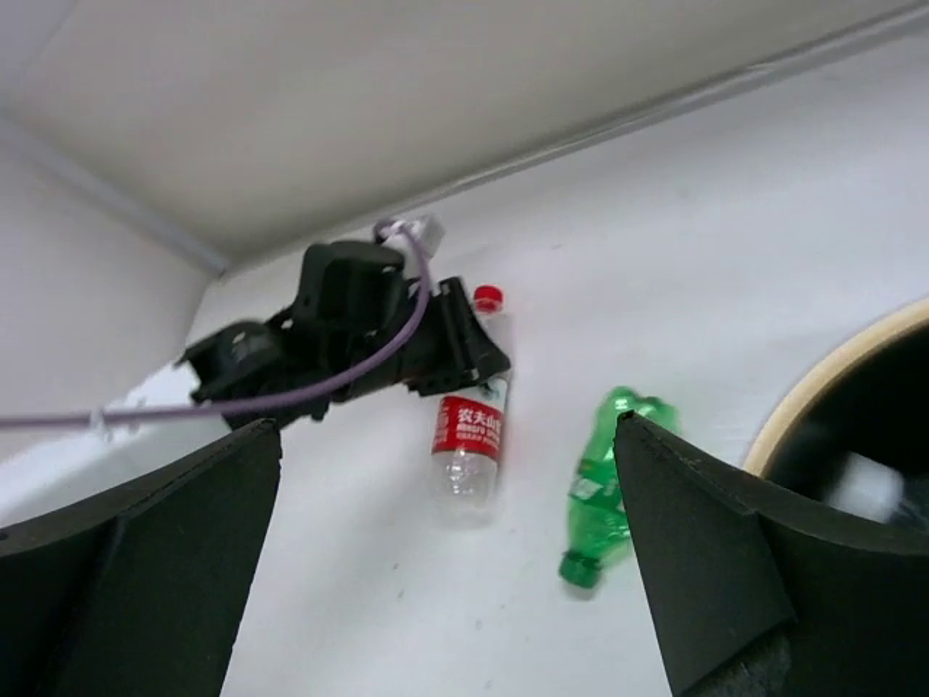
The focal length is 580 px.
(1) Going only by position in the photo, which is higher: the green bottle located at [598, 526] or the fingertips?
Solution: In the photo, the fingertips appear higher than the green bottle located at [598, 526].
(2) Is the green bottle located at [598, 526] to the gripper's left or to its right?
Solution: Easy: right.
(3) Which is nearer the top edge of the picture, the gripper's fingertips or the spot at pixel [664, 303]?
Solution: The spot at pixel [664, 303] is closer to the top edge than the gripper's fingertips.
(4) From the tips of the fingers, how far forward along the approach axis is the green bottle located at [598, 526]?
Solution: Roughly 9.9 centimeters.
